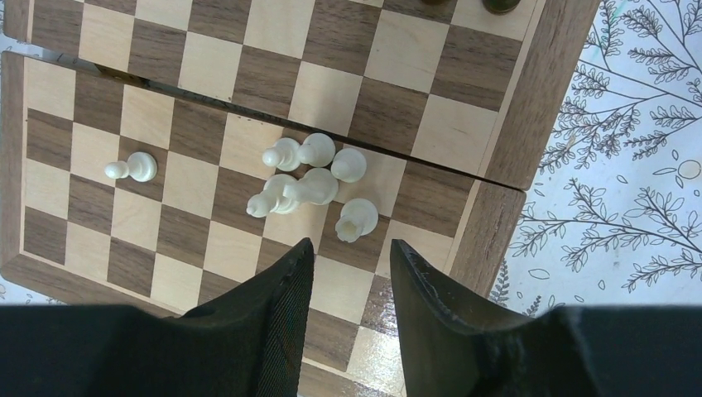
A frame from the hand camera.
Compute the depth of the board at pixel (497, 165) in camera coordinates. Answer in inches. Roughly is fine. roughly 6 inches
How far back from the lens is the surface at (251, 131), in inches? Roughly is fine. roughly 7 inches
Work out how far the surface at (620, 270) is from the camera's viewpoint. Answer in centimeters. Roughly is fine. roughly 18 centimeters
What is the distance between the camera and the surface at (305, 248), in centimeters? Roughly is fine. roughly 13 centimeters
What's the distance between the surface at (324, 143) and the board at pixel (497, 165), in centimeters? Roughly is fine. roughly 8 centimeters
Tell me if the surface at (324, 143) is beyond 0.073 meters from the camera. yes
